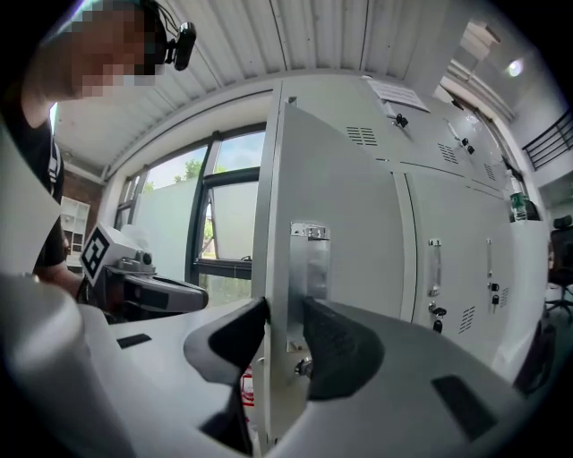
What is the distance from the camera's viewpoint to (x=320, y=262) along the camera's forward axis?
0.359 feet

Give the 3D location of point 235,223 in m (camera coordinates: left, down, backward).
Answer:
(0.462, -0.077, -1.205)

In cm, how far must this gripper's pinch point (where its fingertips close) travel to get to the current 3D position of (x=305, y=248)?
4.6

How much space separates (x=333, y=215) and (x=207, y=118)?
180.5 centimetres

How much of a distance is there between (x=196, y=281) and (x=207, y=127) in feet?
5.51

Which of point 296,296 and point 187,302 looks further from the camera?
point 187,302

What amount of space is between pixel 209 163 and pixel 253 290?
1.48 meters

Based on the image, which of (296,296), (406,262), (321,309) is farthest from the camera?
(406,262)

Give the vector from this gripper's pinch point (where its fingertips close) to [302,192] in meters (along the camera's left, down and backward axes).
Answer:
(-0.021, -0.087, -0.008)

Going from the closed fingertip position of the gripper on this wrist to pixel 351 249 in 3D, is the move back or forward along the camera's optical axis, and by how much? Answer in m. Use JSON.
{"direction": "forward", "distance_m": 0.022}

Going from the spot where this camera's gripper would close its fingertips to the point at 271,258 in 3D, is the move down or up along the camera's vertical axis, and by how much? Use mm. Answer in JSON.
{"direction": "up", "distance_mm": 32}

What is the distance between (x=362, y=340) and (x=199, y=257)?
1362 mm

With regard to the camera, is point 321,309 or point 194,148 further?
point 194,148

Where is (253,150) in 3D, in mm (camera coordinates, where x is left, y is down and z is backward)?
(330, -834, -1253)

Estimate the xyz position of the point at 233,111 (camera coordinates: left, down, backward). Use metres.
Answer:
(0.543, -1.241, -1.070)

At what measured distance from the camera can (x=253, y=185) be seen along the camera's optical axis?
1189 mm

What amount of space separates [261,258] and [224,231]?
1124mm

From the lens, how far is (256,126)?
127.5 centimetres

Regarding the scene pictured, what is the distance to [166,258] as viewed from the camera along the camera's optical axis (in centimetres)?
122.2

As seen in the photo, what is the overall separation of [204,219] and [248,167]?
0.65 m

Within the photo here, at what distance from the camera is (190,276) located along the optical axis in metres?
1.02

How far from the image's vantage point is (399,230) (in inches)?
7.64

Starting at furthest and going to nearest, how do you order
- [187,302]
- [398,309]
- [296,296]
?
[398,309], [187,302], [296,296]

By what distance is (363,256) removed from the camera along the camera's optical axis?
135mm

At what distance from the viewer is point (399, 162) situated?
22.9 cm

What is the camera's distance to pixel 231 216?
3.992 feet
